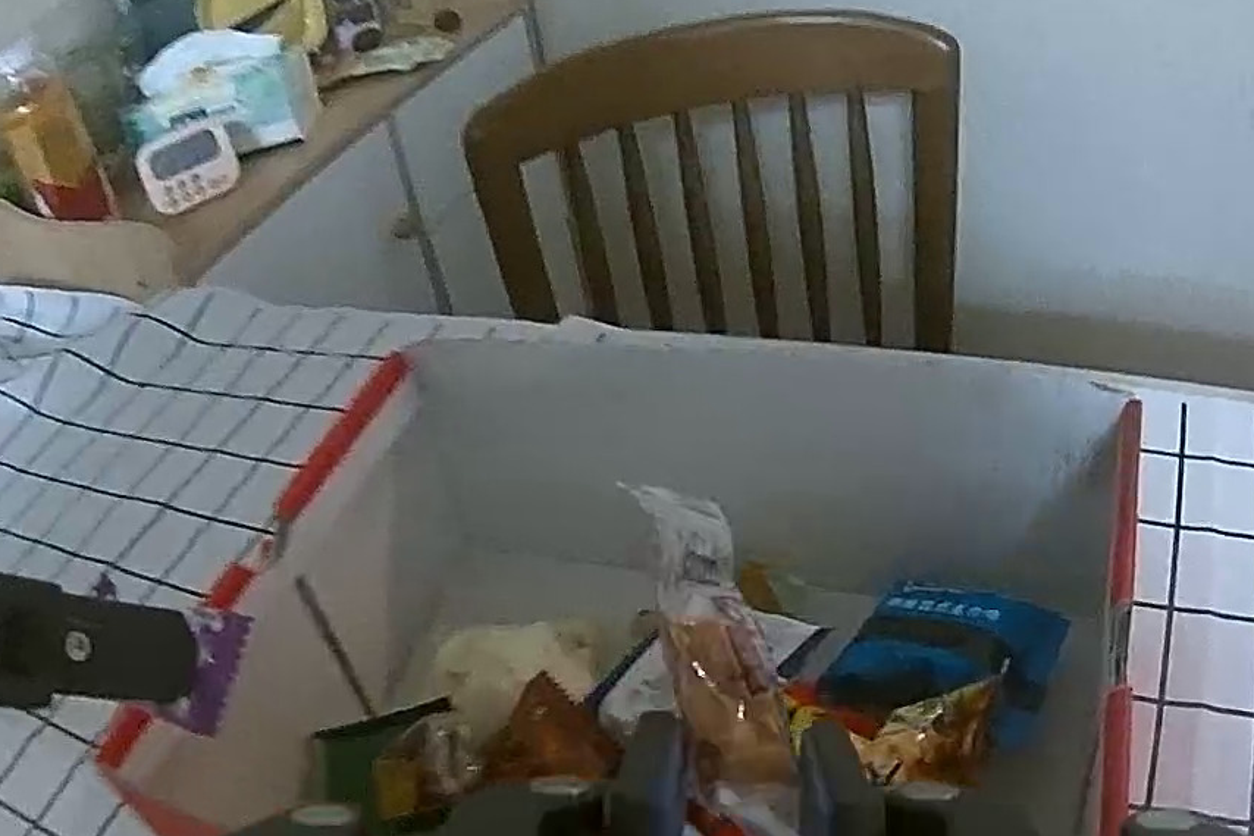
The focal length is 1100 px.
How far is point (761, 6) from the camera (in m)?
1.080
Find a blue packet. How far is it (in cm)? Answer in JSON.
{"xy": [925, 642], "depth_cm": 36.2}
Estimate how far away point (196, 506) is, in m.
0.530
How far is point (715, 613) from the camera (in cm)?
15.5
